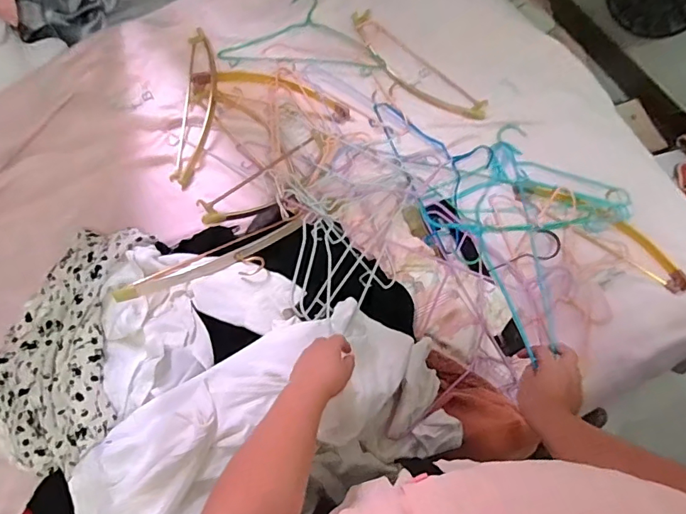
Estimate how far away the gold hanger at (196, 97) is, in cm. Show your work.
Endpoints: (206, 35), (186, 189)
True span ≈ 35.1 cm
Apparent span = √((206 − 186)² + (189 − 35)²) = 155 px
Focal length ≈ 470 px
Depth = focal length × true span / apparent span = 470 × 35.1 / 155 = 106.4 cm
